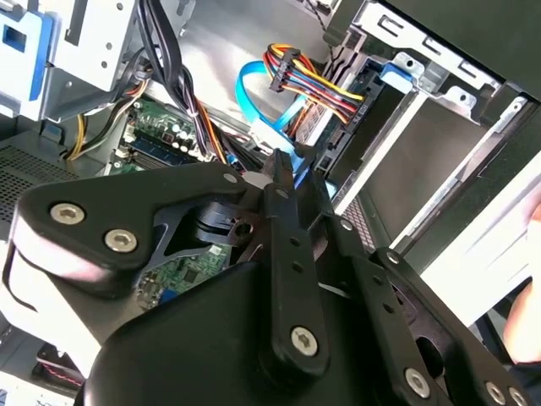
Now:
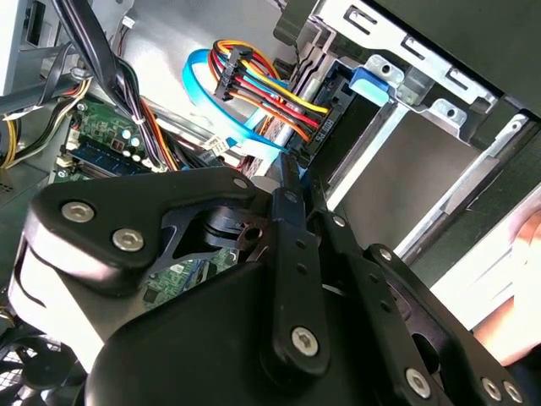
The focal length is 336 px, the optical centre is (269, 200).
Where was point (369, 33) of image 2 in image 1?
[397, 35]
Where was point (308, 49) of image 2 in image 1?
[337, 50]
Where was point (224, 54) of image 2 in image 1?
[278, 55]
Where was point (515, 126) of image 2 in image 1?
[516, 107]
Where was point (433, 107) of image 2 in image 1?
[448, 94]
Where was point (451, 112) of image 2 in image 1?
[463, 96]
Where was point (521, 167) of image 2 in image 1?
[522, 140]
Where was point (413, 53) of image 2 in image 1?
[432, 50]
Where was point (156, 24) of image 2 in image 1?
[203, 32]
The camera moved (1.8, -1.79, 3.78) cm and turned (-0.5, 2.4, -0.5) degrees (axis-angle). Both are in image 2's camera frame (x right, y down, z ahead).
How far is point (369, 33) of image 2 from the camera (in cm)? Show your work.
Match in image 1: (397, 35)
Lens distortion: small
Corrected for the turn = (397, 35) rotated by (0.5, -2.4, 0.5) degrees = (383, 35)
Parallax in x = 383 − 369 = 14 px
Pixels from centre = 383 − 269 = 114 px
Depth = (focal length × move right − pixels from centre × move ahead) / parallax = (336 × 1.8 − 114 × 3.78) / 14 = (604.8 − 430.92) / 14 = 173.88 / 14 = 12.4 cm
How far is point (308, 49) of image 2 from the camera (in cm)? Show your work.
Match in image 1: (337, 50)
Lens distortion: small
Corrected for the turn = (337, 50) rotated by (0.5, -2.4, 0.5) degrees = (324, 48)
Parallax in x = 324 − 308 = 16 px
Pixels from centre = 324 − 269 = 55 px
Depth = (focal length × move right − pixels from centre × move ahead) / parallax = (336 × 1.8 − 55 × 3.78) / 16 = (604.8 − 207.9) / 16 = 396.9 / 16 = 24.8 cm
